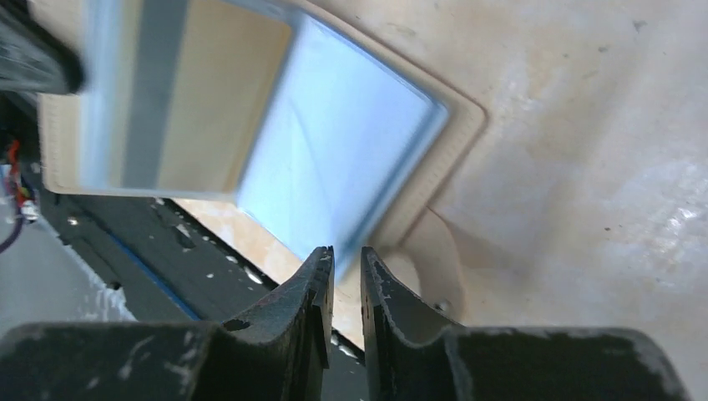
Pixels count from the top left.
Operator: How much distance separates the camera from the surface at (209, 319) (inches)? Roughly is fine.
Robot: The camera is 9 inches from the surface at (209, 319).
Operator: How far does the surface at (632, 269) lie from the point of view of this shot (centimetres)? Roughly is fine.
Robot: 11 centimetres from the camera.
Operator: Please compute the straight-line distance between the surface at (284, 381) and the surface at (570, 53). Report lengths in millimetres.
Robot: Roughly 114 millimetres.
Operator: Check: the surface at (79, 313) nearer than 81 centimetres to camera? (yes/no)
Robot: Yes
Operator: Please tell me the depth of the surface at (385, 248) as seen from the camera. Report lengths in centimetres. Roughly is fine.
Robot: It's 15 centimetres away.
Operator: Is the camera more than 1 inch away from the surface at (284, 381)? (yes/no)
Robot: Yes
